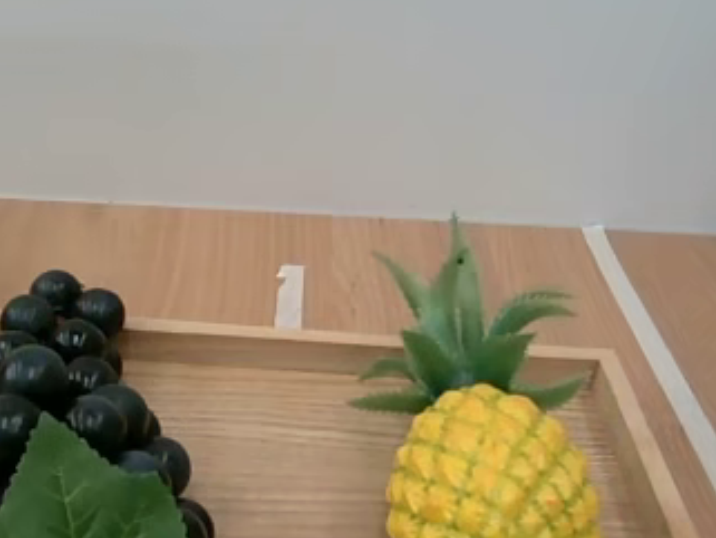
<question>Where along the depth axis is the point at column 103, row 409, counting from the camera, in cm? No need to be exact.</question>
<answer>24 centimeters</answer>
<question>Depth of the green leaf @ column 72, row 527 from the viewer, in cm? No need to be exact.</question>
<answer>21 centimeters</answer>
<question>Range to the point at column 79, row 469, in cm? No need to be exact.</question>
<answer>21 centimeters</answer>
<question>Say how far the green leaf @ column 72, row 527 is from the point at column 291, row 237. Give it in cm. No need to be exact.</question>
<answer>27 centimeters</answer>
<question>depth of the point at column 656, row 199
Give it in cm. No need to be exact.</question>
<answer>49 centimeters</answer>
